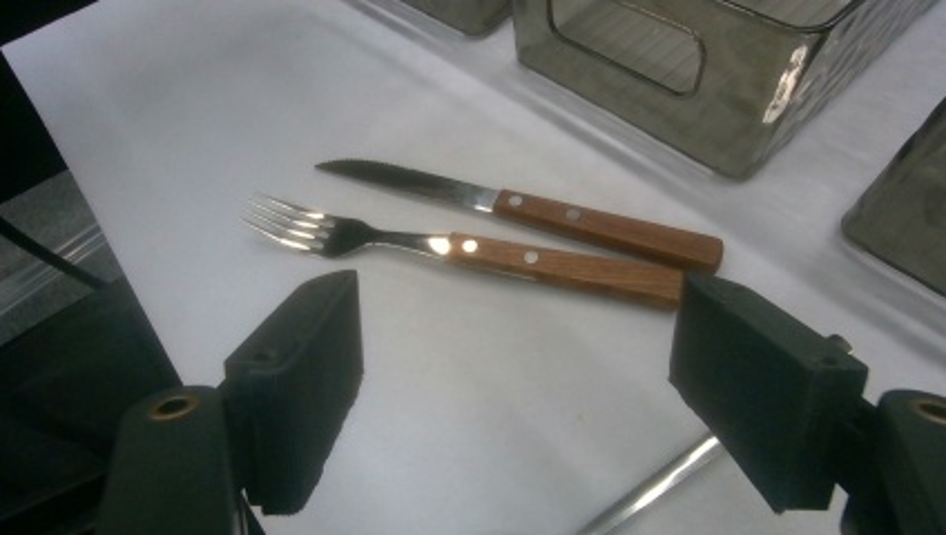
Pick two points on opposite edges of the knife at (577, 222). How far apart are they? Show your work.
Physical span ≈ 19.8 cm
Edge pixels: (330, 160), (720, 258)
Span in pixels = √((720 − 330)² + (258 − 160)²) = 402 px
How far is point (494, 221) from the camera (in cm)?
22.9
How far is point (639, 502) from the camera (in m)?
0.160
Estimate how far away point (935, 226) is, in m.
0.164
